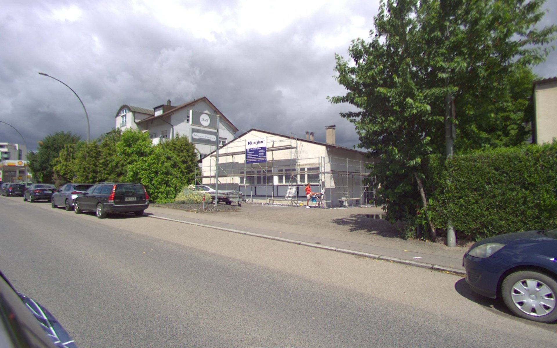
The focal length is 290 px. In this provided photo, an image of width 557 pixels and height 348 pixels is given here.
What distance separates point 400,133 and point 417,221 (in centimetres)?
249

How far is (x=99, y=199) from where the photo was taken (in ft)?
39.2

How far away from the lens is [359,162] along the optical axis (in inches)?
1007

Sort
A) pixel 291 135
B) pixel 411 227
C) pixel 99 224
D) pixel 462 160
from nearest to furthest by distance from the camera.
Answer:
pixel 462 160, pixel 411 227, pixel 99 224, pixel 291 135

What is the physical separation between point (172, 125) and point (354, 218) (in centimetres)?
3235

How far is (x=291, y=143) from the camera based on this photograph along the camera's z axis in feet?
76.8

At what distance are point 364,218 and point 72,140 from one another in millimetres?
36598

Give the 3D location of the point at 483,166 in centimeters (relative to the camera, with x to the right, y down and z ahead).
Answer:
(463, -15, 639)

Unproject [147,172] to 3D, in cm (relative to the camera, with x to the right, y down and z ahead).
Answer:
(-787, -1, 1799)

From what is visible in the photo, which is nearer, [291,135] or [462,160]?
[462,160]

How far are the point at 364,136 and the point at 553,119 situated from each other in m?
10.4

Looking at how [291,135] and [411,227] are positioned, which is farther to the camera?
[291,135]

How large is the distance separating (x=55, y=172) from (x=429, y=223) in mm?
36319

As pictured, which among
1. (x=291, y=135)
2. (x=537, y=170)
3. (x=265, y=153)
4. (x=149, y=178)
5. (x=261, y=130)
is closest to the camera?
(x=537, y=170)

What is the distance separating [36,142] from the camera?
33084 millimetres

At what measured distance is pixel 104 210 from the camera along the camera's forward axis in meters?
11.7

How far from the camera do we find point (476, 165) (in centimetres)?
650

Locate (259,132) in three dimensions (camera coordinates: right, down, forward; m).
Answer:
(-1.28, -3.49, 25.84)

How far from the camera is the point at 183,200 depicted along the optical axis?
16698 mm

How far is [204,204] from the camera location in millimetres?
14629

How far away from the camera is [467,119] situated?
7051 millimetres

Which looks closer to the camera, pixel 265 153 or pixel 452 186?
pixel 452 186

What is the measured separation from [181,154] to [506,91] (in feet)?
94.1
